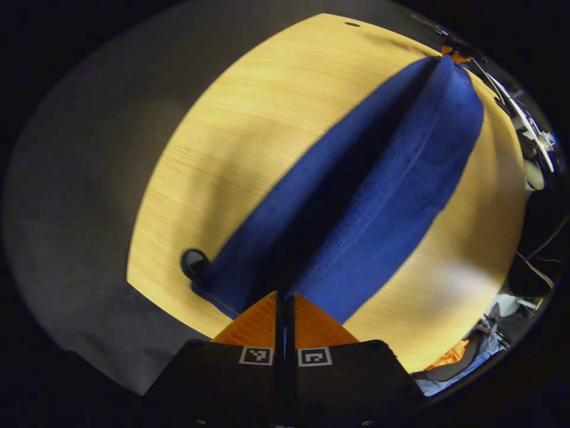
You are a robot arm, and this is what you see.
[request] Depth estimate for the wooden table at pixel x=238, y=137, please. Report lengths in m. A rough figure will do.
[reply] 0.24 metres
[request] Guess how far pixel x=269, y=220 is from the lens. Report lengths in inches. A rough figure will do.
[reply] 9 inches
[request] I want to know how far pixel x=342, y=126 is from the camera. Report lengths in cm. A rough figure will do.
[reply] 22 centimetres
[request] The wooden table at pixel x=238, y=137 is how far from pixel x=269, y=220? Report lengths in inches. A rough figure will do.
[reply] 5 inches
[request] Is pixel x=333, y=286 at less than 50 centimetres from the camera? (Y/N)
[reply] Y
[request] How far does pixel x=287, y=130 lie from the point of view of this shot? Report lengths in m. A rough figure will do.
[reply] 0.23 metres
